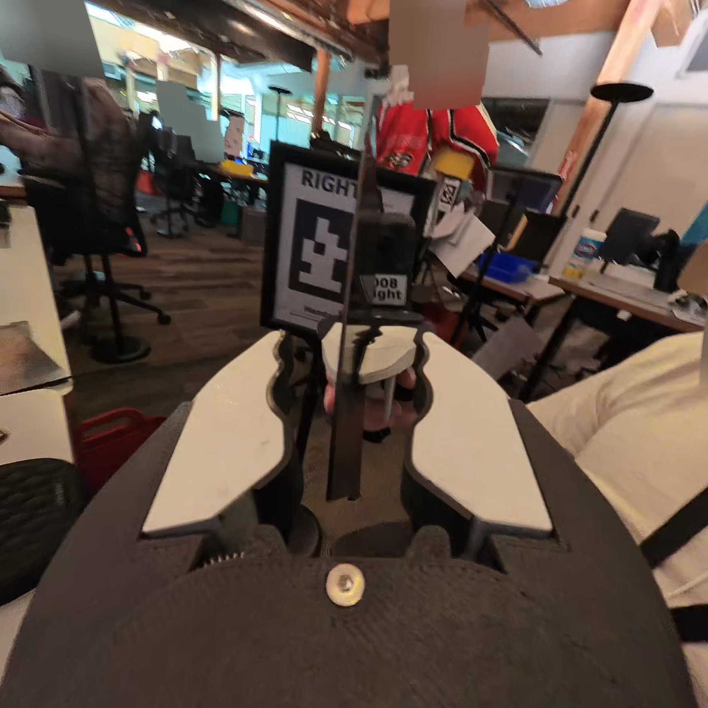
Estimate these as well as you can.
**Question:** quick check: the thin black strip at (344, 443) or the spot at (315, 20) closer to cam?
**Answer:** thin black strip at (344, 443)

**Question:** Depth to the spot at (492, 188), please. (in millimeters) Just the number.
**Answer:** 1292

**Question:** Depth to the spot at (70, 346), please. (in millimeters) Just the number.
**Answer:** 1610

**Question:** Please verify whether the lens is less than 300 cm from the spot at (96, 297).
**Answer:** yes

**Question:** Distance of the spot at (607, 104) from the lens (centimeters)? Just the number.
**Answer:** 327.2

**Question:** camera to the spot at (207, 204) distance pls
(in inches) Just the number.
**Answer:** 160.8

